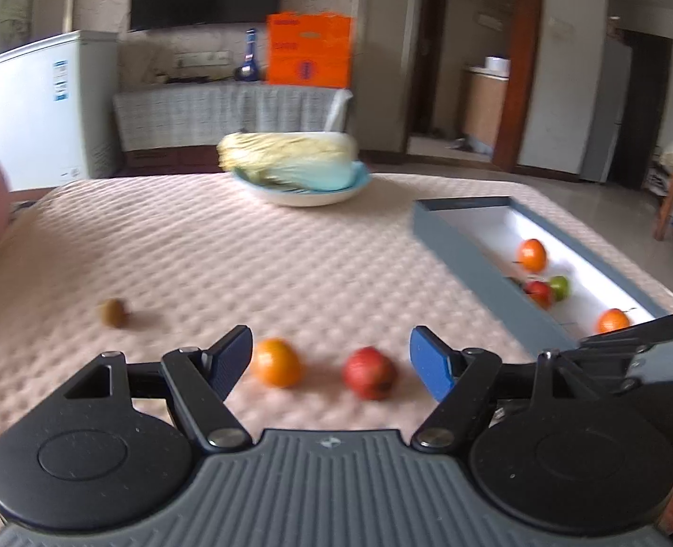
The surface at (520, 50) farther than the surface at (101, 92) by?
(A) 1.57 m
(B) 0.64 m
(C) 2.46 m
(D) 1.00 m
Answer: (B)
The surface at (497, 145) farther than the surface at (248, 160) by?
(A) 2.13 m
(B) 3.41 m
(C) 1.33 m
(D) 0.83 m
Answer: (A)
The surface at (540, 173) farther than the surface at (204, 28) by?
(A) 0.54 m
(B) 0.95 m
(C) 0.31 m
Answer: (B)
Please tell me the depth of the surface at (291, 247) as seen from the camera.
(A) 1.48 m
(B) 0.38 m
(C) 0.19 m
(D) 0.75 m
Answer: (B)
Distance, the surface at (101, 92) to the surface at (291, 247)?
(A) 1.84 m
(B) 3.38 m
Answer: (A)
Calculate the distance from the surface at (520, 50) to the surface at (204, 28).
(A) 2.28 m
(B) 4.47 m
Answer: (A)
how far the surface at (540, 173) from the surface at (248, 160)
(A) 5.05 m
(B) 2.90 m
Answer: (B)
